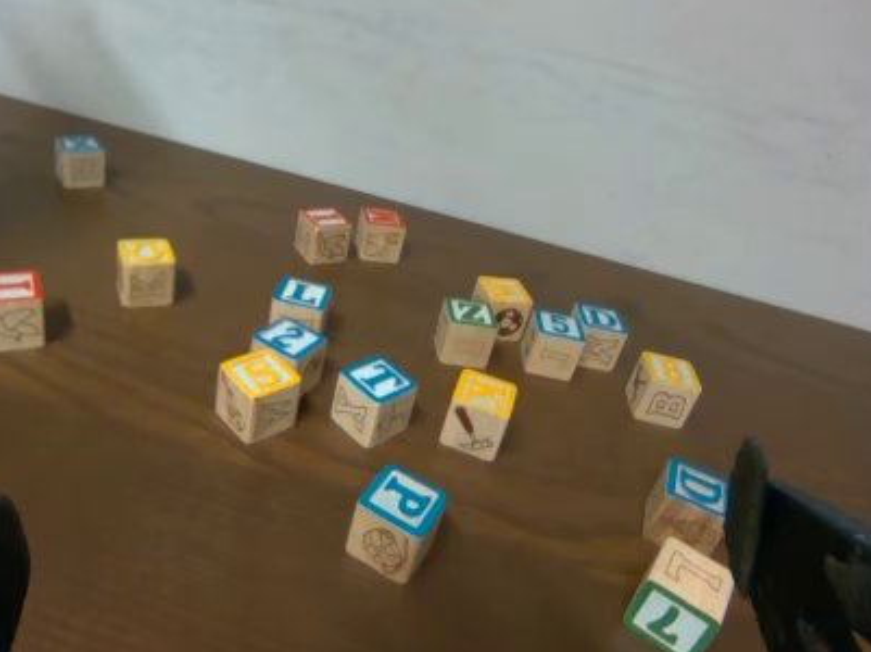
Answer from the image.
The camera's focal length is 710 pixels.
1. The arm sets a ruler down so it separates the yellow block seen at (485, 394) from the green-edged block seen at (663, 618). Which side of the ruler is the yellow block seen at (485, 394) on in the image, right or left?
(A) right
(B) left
(B) left
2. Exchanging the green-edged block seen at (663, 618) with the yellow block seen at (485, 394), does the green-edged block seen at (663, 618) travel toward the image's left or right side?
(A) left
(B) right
(A) left
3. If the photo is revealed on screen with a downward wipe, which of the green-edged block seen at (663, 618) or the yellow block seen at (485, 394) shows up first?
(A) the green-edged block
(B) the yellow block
(B) the yellow block
